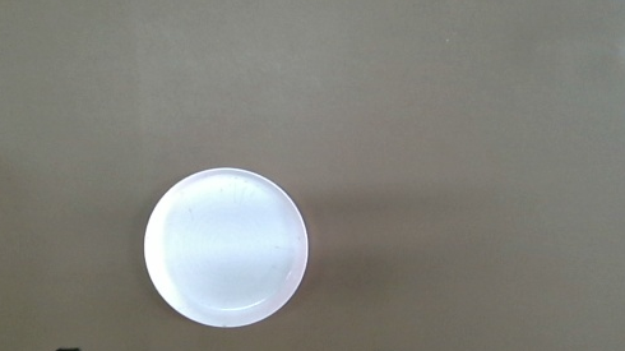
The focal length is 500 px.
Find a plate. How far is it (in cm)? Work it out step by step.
Position in the image: (226, 234)
Edges: (169, 190), (282, 304)
Size in the image = sqrt((282 - 169)^2 + (304 - 190)^2) = 161 px
Actual size: about 18.4 cm
Depth = focal length * actual size / size in the image = 500 * 18.4 / 161 = 57.1 cm
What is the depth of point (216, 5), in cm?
54.4
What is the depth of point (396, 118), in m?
0.561
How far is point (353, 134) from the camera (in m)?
0.563
